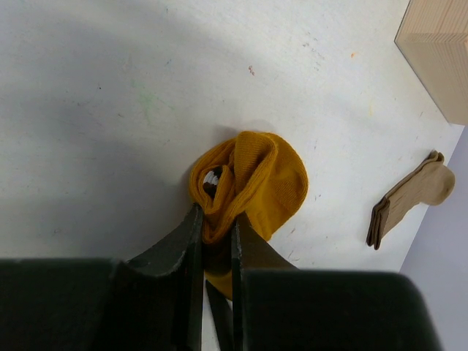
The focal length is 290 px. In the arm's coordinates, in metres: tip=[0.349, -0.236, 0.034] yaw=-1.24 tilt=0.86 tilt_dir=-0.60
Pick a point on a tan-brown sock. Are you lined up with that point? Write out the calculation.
Tan-brown sock: pixel (406, 201)
Going straight down, the gripper lands at: (195, 195)
Offset right in the picture ~ 0.368 m
Offset up in the picture ~ -0.126 m
Picture right, in the arm's axes = (cos(yaw), sin(yaw)) = (cos(-1.24), sin(-1.24)) = (0.325, -0.946)
Picture up, in the arm's axes = (-sin(yaw), cos(yaw)) = (0.946, 0.325)
Move = offset right * picture right + offset up * picture up = 0.368 * (0.325, -0.946) + (-0.126) * (0.946, 0.325) = (0.000, -0.389) m
Goal = tip + move = (0.349, -0.236) + (0.000, -0.389) = (0.349, -0.625) m
Distance to move = sqrt(0.000**2 + (-0.389)**2) = 0.389 m
Lined up (within 0.02 m)? 0.389 >= 0.02, so no
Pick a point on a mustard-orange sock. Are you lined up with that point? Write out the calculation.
Mustard-orange sock: pixel (267, 172)
Going straight down, the gripper lands at: (195, 195)
Offset right in the picture ~ 0.016 m
Offset up in the picture ~ 0.022 m
Picture right, in the arm's axes = (cos(yaw), sin(yaw)) = (cos(-1.24), sin(-1.24)) = (0.325, -0.946)
Picture up, in the arm's axes = (-sin(yaw), cos(yaw)) = (0.946, 0.325)
Move = offset right * picture right + offset up * picture up = 0.016 * (0.325, -0.946) + 0.022 * (0.946, 0.325) = (0.026, -0.008) m
Goal = tip + move = (0.349, -0.236) + (0.026, -0.008) = (0.375, -0.244) m
Distance to move = sqrt(0.026**2 + (-0.008)**2) = 0.027 m
Lined up (within 0.02 m)? 0.027 >= 0.02, so no
